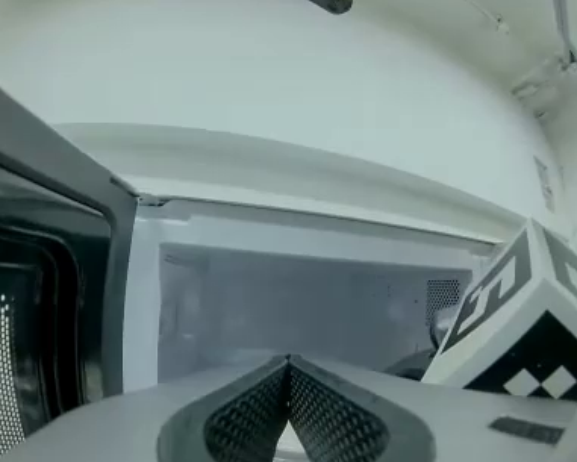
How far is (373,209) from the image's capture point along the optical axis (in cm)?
105.3

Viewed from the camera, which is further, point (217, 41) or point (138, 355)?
point (217, 41)

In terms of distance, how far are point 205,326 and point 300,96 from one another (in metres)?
0.960

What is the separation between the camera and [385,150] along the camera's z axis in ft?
3.175

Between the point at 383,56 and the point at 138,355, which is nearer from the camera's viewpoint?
the point at 138,355

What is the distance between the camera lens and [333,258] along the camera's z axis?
0.512ft

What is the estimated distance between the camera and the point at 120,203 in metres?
0.101

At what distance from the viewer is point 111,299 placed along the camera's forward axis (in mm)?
95

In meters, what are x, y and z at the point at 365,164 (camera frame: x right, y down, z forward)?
(0.333, -0.291, 0.953)

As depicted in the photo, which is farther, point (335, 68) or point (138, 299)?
point (335, 68)

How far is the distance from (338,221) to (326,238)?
0.050 ft

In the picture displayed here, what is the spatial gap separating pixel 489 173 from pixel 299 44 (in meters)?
1.357

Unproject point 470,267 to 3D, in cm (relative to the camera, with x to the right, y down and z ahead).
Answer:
(17.8, 3.3, 18.9)

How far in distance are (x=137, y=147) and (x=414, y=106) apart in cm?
138.6

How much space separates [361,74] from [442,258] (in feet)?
4.016

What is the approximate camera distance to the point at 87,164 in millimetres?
75

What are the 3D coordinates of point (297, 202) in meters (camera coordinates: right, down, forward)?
(0.039, -0.123, 0.969)

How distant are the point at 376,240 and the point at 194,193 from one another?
850 mm

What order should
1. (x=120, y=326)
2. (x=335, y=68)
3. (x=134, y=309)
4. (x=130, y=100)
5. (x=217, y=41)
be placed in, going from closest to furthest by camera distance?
(x=120, y=326) → (x=134, y=309) → (x=130, y=100) → (x=217, y=41) → (x=335, y=68)

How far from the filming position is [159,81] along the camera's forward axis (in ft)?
2.585

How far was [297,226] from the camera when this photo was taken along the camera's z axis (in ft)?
0.500

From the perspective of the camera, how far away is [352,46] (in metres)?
1.088

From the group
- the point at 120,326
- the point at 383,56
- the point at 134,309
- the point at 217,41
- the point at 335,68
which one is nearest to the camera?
the point at 120,326
